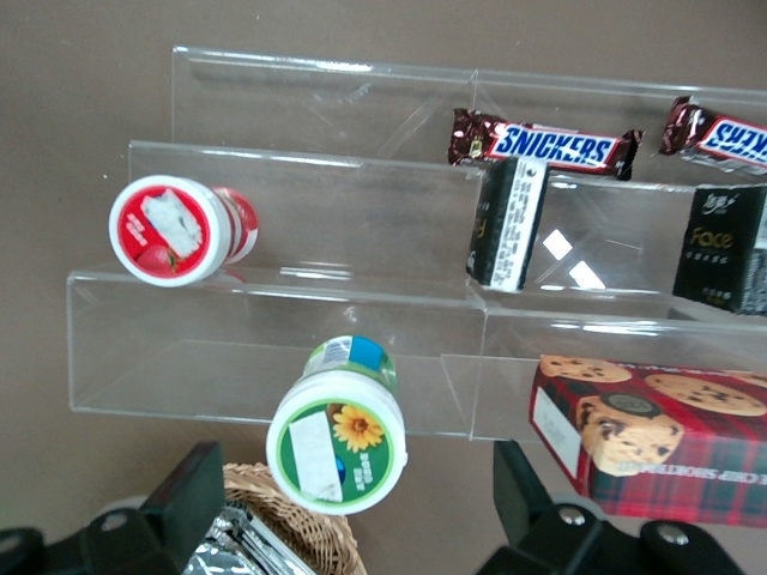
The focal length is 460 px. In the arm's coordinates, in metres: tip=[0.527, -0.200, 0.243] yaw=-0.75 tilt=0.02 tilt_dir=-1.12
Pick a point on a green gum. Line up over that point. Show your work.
Green gum: pixel (339, 448)
Where the gripper would land: (362, 419)
Offset right in the picture: about -0.008 m
Offset up in the picture: about -0.012 m
Picture right, in the arm's axes = (cos(yaw), sin(yaw)) = (cos(-0.75), sin(-0.75)) = (0.732, -0.682)
Picture up, in the arm's axes = (-sin(yaw), cos(yaw)) = (0.682, 0.732)
Move = offset right * picture right + offset up * picture up = -0.008 * (0.732, -0.682) + (-0.012) * (0.682, 0.732) = (-0.014, -0.003) m
New position = tip + move = (0.527, -0.200) + (-0.014, -0.003) = (0.513, -0.203) m
Distance to move = sqrt((-0.014)^2 + (-0.003)^2) = 0.014 m
Already lined up (within 0.02 m)? 0.014 < 0.02, so yes
